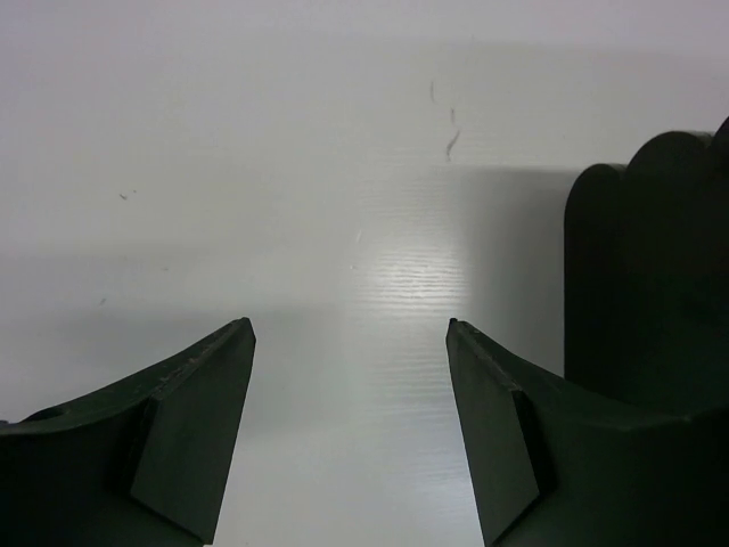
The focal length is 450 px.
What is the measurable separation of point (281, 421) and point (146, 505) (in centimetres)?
21.1

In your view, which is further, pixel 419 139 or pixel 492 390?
pixel 419 139

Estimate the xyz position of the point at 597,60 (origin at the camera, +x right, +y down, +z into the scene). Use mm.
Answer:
(167, -155, 322)

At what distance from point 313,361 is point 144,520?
0.21m

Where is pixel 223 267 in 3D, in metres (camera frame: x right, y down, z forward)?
(-0.092, -0.004, 0.282)

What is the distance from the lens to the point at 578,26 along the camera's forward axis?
1.054 ft

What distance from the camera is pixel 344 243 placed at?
29.3 cm

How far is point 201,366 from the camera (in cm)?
10.6

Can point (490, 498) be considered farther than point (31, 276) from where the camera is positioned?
No

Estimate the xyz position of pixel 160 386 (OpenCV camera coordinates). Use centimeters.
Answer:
(-4.3, 2.3, 9.0)

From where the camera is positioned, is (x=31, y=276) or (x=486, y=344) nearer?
(x=486, y=344)

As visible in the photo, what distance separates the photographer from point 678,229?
188mm

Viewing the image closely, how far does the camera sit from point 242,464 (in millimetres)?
280

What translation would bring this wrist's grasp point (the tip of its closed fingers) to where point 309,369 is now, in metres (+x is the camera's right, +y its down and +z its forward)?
(-0.032, 0.043, 0.138)

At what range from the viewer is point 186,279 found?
0.28 m

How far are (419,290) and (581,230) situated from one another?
10.5 cm

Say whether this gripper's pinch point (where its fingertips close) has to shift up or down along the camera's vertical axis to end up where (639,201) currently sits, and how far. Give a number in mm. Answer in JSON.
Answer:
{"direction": "up", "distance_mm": 53}

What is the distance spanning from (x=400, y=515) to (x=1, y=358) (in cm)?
26.4

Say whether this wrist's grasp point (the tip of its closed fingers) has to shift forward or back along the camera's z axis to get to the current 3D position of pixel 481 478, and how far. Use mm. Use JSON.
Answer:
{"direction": "back", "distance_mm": 40}

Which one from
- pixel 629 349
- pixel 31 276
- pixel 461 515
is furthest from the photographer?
pixel 461 515

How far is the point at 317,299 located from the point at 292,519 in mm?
141

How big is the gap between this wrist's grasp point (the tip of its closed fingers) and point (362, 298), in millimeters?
144

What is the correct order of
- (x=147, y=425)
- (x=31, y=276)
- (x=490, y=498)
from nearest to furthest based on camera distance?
(x=147, y=425), (x=490, y=498), (x=31, y=276)

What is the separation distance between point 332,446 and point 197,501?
194mm

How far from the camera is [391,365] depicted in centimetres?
29.4

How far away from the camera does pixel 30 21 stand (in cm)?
27.1

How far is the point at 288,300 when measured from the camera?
287 millimetres
